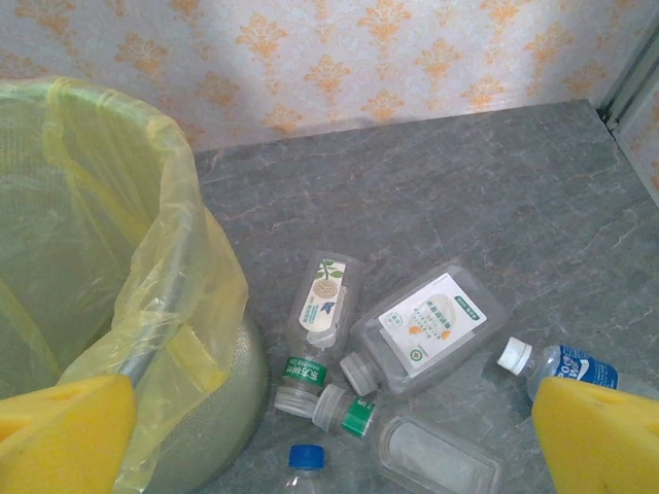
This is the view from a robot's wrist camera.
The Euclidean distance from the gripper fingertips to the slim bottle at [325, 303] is 12 inches.
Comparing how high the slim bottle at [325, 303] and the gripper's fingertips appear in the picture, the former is higher.
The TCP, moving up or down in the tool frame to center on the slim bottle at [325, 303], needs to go 6 inches down.
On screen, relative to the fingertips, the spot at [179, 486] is lower.
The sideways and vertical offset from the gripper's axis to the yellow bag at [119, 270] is 9 inches left and 5 inches down.
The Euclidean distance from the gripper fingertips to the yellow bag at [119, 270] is 15 inches.
